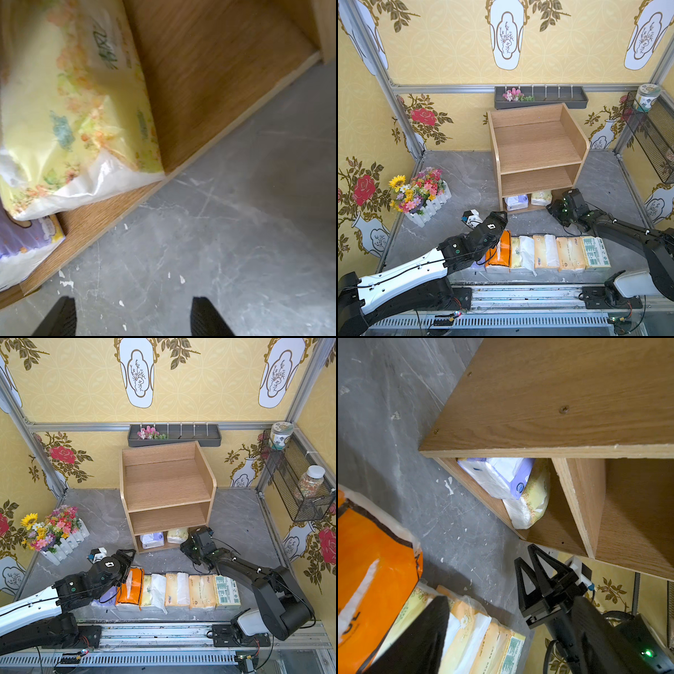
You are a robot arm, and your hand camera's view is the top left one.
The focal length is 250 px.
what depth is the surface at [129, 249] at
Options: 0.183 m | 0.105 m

0.183 m

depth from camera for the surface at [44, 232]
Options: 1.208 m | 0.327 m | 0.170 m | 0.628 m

0.170 m

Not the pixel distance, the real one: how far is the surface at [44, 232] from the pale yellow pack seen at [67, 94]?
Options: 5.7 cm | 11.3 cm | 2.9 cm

11.3 cm

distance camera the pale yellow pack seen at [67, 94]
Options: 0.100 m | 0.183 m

0.100 m

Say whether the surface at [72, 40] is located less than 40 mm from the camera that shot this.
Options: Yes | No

No

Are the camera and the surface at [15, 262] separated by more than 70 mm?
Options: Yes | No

Yes

